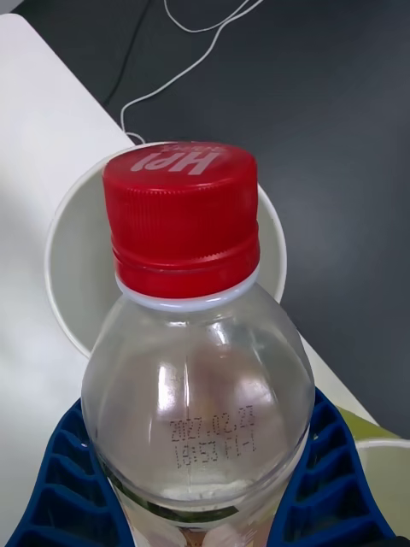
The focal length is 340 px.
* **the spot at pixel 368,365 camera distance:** 1138mm
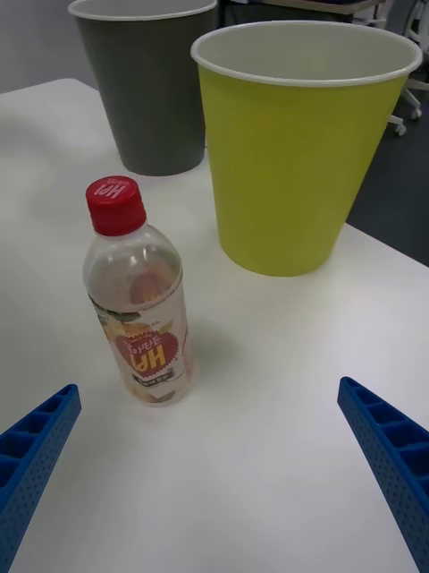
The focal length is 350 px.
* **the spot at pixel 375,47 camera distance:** 353mm
